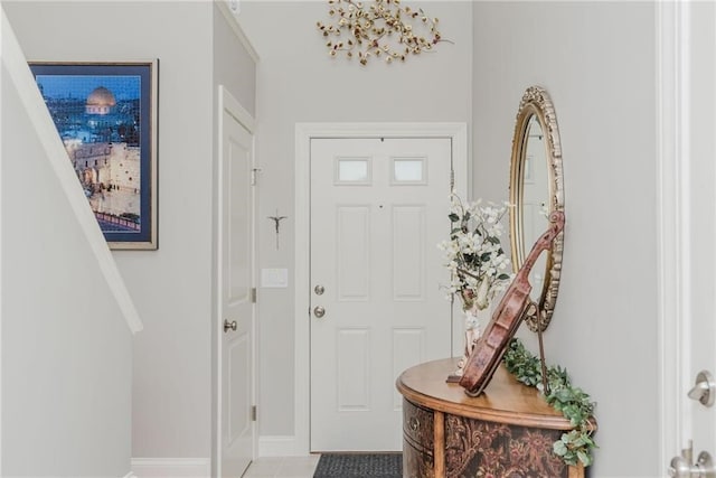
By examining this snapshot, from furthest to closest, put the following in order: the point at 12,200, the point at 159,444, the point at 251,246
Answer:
the point at 251,246, the point at 159,444, the point at 12,200

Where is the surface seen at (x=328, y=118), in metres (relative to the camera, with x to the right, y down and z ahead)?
(-0.18, -0.75, 3.82)

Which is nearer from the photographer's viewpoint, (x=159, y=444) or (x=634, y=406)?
(x=634, y=406)

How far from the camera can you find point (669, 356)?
48.8 inches

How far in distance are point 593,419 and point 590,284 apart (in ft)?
1.17

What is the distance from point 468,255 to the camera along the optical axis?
81.6 inches

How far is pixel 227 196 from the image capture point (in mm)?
3176

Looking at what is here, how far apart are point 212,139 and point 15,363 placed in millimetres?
1760

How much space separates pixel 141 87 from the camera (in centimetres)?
296

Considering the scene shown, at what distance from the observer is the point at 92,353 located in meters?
1.78

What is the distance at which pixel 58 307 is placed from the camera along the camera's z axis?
5.17 feet

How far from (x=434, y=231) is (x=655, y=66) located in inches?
100

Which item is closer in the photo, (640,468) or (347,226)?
(640,468)

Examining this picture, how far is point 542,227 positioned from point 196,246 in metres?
1.63

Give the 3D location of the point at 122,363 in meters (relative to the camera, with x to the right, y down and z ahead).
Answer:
(-0.78, 0.41, 2.02)

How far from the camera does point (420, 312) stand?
3.81m

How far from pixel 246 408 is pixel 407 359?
1.01 m

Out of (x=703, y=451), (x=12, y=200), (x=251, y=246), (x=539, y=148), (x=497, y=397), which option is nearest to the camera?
(x=703, y=451)

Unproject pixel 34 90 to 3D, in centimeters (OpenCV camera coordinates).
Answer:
(-77, -35, 146)

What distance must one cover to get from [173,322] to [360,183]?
1472mm

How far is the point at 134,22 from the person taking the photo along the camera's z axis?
9.76 feet

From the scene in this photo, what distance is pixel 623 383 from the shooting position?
1468 millimetres
